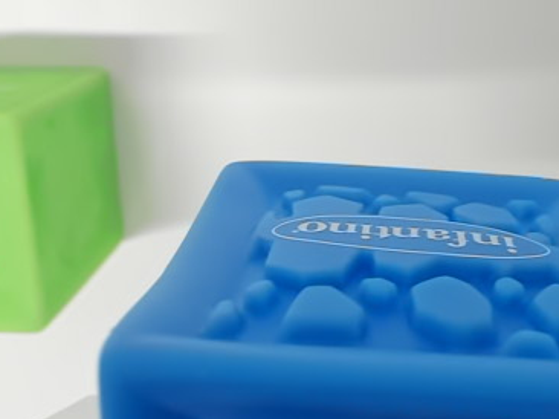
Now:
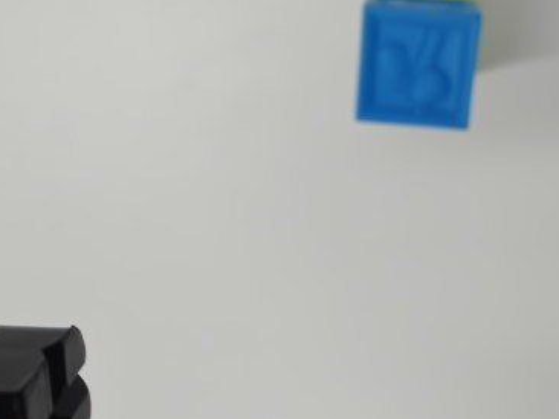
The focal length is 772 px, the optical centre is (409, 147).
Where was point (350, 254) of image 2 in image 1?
out of view
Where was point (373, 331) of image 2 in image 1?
out of view
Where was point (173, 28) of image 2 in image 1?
out of view
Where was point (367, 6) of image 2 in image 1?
out of view
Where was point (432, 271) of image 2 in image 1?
out of view
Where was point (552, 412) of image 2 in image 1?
out of view
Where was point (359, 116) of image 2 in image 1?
out of view
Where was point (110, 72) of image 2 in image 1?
out of view
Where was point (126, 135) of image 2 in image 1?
out of view
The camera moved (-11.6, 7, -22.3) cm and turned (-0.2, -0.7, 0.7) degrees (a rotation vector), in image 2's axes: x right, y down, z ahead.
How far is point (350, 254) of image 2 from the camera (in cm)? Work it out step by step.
Match in image 1: out of view, so can't triangulate
Estimated depth ~ 49.4 cm
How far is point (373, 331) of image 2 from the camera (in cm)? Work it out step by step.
Match in image 1: out of view, so can't triangulate
Estimated depth ~ 50.9 cm
